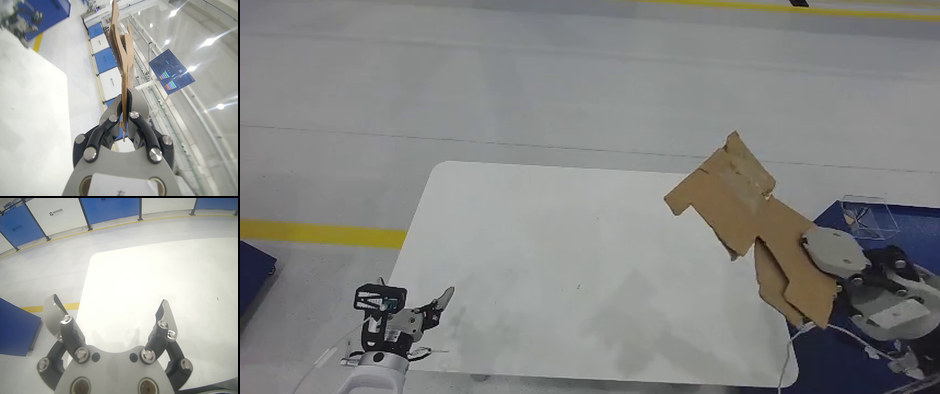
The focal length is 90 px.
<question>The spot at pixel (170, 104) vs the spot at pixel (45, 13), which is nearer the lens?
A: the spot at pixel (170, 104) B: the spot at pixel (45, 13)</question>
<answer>B</answer>
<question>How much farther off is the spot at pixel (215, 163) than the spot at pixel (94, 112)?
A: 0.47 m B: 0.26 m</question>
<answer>A</answer>
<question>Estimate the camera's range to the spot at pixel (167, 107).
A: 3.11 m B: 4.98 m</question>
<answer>B</answer>
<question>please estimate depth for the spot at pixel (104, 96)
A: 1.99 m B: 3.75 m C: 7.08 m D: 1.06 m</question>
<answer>B</answer>
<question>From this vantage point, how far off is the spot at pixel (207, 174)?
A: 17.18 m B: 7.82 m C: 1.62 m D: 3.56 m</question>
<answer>D</answer>
